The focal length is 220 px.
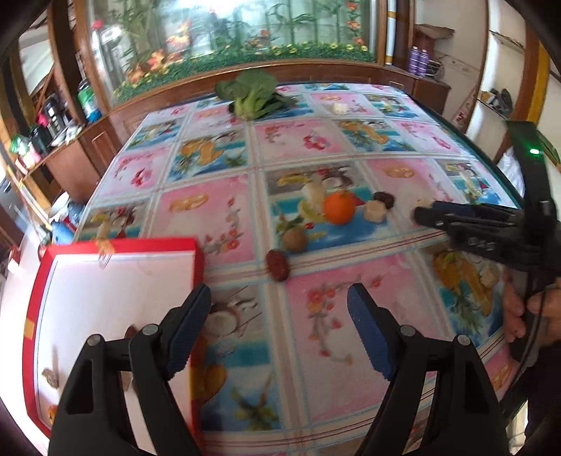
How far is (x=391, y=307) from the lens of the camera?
158 millimetres

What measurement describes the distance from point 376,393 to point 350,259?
0.122 meters

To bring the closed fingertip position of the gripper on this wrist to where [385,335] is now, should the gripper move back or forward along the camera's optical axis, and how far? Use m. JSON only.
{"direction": "back", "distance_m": 0.064}

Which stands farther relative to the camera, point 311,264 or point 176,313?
point 311,264

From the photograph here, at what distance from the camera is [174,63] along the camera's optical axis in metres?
0.832

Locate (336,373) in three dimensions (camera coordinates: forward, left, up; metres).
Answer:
(0.131, -0.044, -0.106)

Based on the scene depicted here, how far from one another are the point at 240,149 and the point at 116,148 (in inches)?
51.15

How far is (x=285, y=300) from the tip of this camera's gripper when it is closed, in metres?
0.048

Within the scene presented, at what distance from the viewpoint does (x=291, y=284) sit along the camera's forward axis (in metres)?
0.180

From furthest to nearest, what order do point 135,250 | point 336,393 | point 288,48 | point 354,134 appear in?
point 288,48
point 354,134
point 135,250
point 336,393

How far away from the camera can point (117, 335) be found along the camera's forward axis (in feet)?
0.467

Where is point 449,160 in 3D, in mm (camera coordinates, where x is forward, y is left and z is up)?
(287, -316, 130)

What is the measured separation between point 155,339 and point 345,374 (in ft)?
0.444

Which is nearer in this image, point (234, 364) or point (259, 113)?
point (234, 364)

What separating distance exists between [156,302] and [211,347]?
67mm

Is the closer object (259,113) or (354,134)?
(354,134)

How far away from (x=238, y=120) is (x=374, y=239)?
0.343m

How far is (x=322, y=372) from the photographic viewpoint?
0.437ft

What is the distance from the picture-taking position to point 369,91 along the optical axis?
18.25 inches

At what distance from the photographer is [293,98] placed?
439 mm

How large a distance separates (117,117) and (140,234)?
1276 mm

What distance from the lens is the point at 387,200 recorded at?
0.709 feet

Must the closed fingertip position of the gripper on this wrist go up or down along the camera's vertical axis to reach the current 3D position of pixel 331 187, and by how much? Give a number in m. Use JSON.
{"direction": "up", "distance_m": 0.087}

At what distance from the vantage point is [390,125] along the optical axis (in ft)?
1.169

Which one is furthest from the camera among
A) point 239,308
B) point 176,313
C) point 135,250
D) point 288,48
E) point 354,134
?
point 288,48

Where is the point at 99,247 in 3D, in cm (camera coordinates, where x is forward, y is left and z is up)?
(17.6, 19.7, -1.8)

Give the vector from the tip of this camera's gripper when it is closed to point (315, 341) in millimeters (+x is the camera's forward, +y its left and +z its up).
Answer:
(19, -29, -50)
